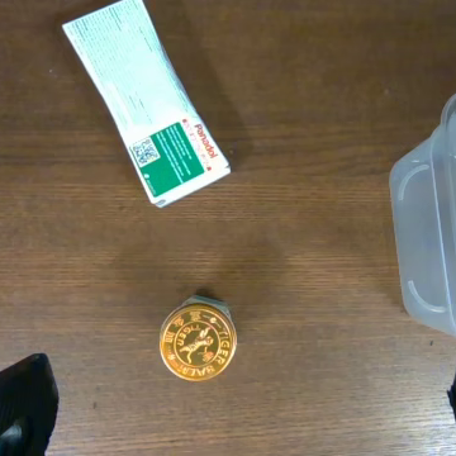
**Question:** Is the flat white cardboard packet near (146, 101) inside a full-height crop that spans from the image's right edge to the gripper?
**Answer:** No

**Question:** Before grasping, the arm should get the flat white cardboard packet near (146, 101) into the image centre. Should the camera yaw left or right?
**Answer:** Left

